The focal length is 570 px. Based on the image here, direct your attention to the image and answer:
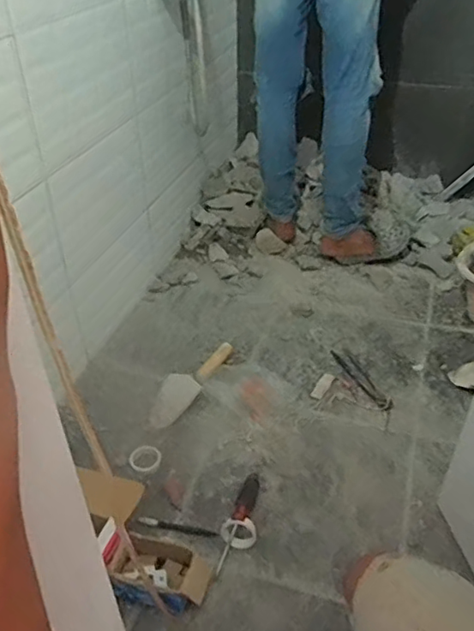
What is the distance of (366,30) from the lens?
1.357 metres

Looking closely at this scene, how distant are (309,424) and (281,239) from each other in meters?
0.729

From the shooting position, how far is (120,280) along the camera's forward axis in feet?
4.994

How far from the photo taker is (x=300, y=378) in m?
1.316

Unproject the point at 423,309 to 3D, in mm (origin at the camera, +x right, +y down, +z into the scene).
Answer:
(494, -15, 1523)

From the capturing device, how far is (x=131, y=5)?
1.272 metres

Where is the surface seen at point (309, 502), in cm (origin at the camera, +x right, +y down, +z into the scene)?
(13.3, 34.7, 105.2)

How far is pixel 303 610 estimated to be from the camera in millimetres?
888

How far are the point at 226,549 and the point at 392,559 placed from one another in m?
0.367

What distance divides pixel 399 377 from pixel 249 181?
0.900 metres

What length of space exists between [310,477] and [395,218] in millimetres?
1010

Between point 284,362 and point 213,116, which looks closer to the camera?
point 284,362

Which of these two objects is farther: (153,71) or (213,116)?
(213,116)

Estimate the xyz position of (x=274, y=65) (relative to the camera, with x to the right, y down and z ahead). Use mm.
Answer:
(101, -674, 1563)

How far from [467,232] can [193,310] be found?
0.857m

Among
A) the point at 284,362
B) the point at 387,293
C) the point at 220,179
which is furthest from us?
the point at 220,179

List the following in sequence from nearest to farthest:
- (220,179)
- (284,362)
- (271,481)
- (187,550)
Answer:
(187,550)
(271,481)
(284,362)
(220,179)

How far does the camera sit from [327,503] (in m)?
1.049

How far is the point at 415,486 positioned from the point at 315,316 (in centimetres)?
56.0

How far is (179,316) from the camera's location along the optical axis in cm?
152.9

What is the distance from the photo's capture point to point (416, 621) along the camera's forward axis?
0.602 metres

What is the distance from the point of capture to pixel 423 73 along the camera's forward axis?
1.862m

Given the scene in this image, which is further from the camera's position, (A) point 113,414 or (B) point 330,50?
(B) point 330,50
